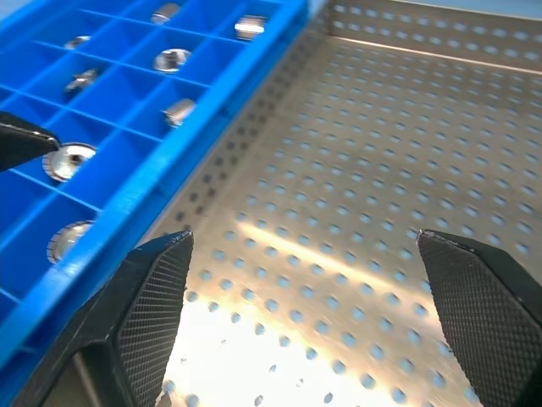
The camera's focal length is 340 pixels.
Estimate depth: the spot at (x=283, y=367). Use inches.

7.2 inches

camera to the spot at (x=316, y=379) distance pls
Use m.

0.177 meters

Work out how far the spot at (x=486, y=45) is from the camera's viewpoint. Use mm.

295 millimeters

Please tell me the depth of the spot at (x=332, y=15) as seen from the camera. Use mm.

330 millimeters

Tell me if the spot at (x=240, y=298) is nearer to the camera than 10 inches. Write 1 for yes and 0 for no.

1

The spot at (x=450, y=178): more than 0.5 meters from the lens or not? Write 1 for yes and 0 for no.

0

